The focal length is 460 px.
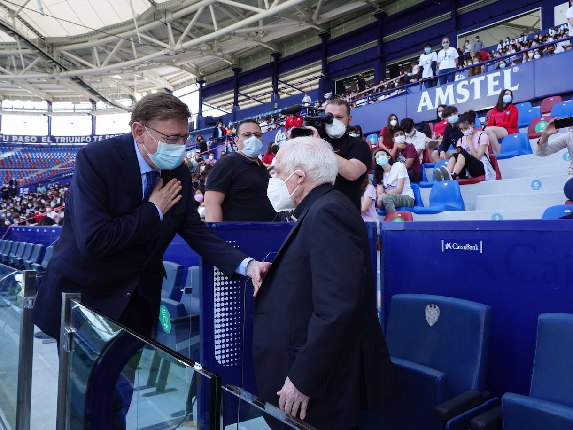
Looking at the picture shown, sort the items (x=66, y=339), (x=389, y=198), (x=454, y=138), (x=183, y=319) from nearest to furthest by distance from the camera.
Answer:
(x=66, y=339) < (x=183, y=319) < (x=389, y=198) < (x=454, y=138)

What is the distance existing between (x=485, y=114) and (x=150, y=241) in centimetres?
872

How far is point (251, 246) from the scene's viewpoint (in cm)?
198

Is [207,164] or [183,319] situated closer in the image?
[183,319]

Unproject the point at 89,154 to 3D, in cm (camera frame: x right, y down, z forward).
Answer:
(-70, -22, 165)

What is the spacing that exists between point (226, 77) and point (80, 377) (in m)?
24.0

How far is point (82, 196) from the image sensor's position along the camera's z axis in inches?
63.1

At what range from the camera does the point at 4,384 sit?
274 cm

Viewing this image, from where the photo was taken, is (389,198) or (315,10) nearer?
(389,198)

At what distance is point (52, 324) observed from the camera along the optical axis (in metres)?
1.78

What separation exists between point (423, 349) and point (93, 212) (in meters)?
1.47

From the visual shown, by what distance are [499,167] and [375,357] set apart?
5.48m

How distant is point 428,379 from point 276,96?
66.6ft

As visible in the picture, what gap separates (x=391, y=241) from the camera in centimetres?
251

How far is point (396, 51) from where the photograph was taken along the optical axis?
16.8 m

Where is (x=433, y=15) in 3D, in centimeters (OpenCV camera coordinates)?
(509, -692, 1562)

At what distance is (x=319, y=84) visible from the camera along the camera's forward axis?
63.5ft

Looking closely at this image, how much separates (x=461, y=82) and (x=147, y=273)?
341 inches

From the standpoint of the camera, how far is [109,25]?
20441mm

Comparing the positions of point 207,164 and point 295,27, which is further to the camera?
point 295,27

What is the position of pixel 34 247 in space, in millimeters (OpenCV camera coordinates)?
(-4632, 597, 8530)

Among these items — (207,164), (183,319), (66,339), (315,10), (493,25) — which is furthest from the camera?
(315,10)

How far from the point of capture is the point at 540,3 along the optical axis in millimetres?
13154
